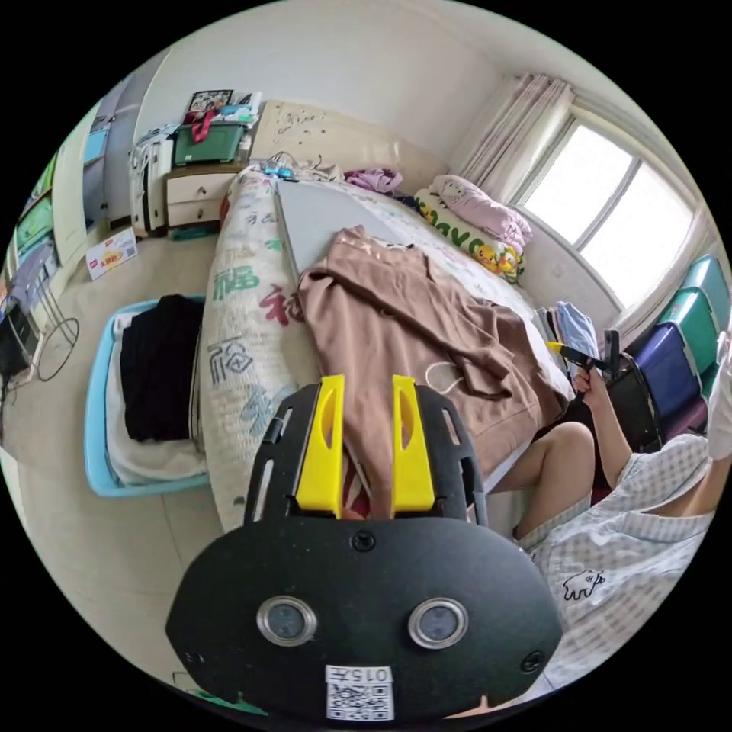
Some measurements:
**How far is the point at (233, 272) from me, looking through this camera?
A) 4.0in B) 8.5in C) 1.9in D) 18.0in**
D

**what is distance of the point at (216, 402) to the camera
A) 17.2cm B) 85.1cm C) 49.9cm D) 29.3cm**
D

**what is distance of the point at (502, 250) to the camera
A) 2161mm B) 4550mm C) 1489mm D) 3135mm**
C

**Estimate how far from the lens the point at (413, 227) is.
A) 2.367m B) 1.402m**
B

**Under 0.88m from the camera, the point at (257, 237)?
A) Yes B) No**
A

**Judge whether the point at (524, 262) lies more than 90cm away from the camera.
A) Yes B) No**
A

